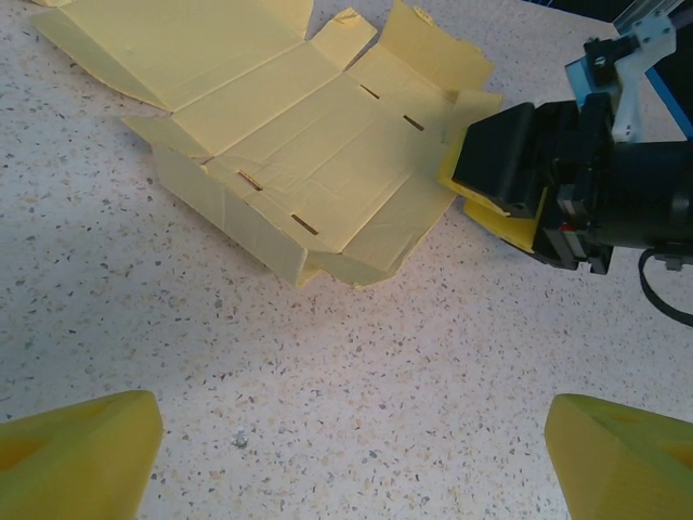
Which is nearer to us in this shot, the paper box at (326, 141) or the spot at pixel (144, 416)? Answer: The spot at pixel (144, 416) is closer.
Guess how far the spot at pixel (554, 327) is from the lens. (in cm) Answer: I'd estimate 32.4 cm.
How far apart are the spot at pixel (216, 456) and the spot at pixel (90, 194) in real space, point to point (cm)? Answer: Approximately 15.4 cm.
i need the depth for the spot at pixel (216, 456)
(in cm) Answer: 20.1 cm.
